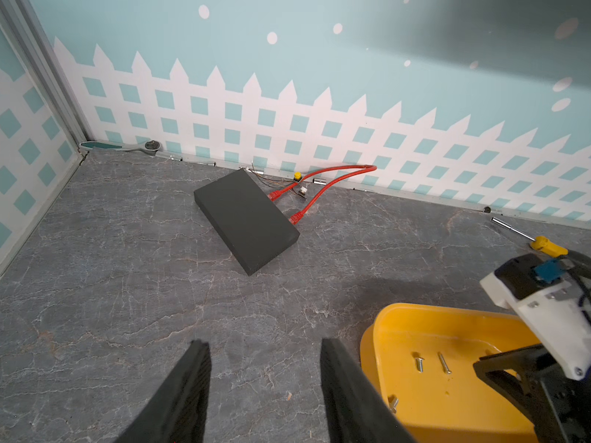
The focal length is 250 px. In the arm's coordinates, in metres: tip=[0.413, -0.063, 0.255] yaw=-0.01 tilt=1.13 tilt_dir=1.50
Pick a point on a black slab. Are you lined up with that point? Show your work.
Black slab: at (245, 220)
Where the gripper would land if lowered straight down: (234, 398)
Gap right in the image ≈ 0.003 m
Gap up in the image ≈ 0.214 m
Image right, in the arm's axes = (cos(yaw), sin(yaw)) = (cos(-0.01), sin(-0.01)) = (1.000, -0.010)
Image up, in the arm's axes = (-sin(yaw), cos(yaw)) = (0.010, 1.000)
Move = gap right · image right + gap up · image up = 0.003 · (1.000, -0.010) + 0.214 · (0.010, 1.000) = (0.005, 0.214) m
Goal = tip + move = (0.413, -0.063) + (0.005, 0.214) = (0.418, 0.151) m
Distance to move = √(0.005² + 0.214²) = 0.214 m
Lined up (within 0.02 m)? 0.214 ≥ 0.02, so no
